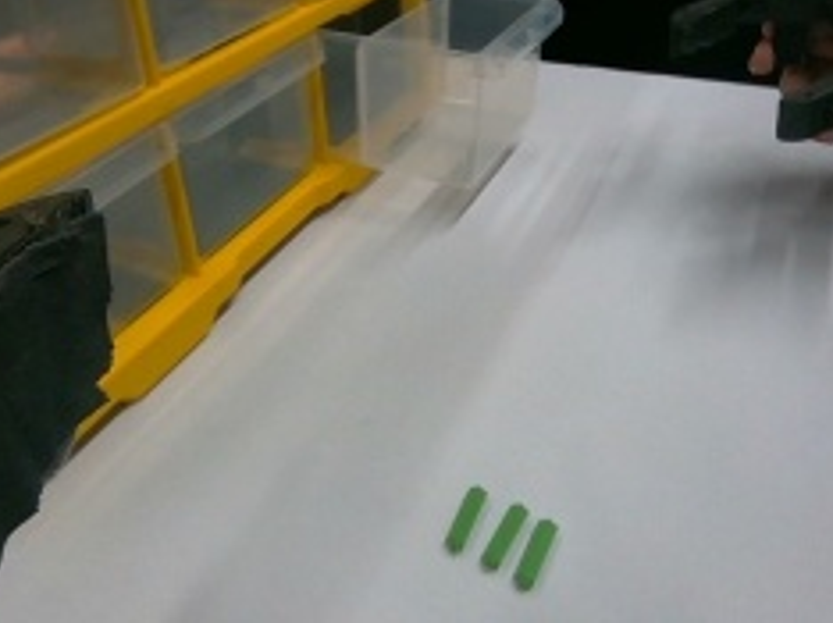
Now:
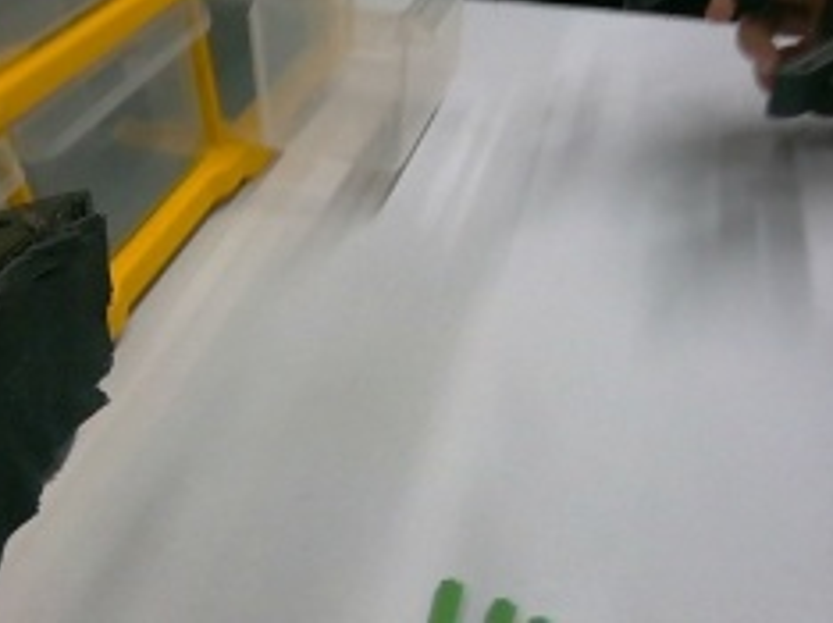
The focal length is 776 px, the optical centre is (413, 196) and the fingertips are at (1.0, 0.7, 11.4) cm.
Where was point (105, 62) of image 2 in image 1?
[244, 75]
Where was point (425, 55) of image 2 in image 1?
[497, 88]
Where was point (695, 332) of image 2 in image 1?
[713, 331]
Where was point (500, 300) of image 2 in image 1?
[547, 294]
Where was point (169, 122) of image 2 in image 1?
[285, 143]
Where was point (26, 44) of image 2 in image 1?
[190, 56]
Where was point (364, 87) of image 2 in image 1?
[454, 127]
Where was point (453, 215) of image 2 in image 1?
[518, 229]
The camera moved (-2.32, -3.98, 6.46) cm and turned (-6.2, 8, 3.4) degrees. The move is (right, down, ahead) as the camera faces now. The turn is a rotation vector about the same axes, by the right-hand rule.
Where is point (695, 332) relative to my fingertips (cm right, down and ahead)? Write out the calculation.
In image 1: (713, 331)
Lens distortion: small
Without the rotation = (713, 331) rotated by (6.2, -8, -3.4) degrees = (596, 228)
Shift in y = 228 − 332 = -104 px
Pixels from centre = 228 − 196 = 32 px
Depth = (focal length × move down − pixels from centre × move ahead) / shift = (776 × (-3.98) − 32 × 6.46) / (-104) = (-3088.48 − 206.72) / (-104) = -3295.2 / (-104) = 31.7 cm
Right of the camera = (x − centre x) × depth / focal length = (695 − 413) × 31.7 / 776 = 11.5 cm
Down from the camera = (y − centre y) × depth / focal length = (332 − 196) × 31.7 / 776 = 5.6 cm
From the fingertips = (right, down, depth) − fingertips = (11.5, 5.6, 31.7) − (1.0, 0.7, 11.4) = (10.5, 4.9, 20.3) cm
If I closed now, would that point be between the fingertips? no
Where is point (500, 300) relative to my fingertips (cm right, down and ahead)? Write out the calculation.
In image 1: (547, 294)
Lens distortion: small
Without the rotation = (547, 294) rotated by (6.2, -8, -3.4) degrees = (440, 204)
Shift in y = 204 − 300 = -96 px
Pixels from centre = 204 − 196 = 8 px
Depth = (focal length × move down − pixels from centre × move ahead) / shift = (776 × (-3.98) − 8 × 6.46) / (-96) = (-3088.48 − 51.68) / (-96) = -3140.16 / (-96) = 32.7 cm
Right of the camera = (x − centre x) × depth / focal length = (500 − 413) × 32.7 / 776 = 3.7 cm
Down from the camera = (y − centre y) × depth / focal length = (300 − 196) × 32.7 / 776 = 4.4 cm
From the fingertips = (right, down, depth) − fingertips = (3.7, 4.4, 32.7) − (1.0, 0.7, 11.4) = (2.7, 3.7, 21.3) cm
If I closed now, would that point be between the fingertips? no
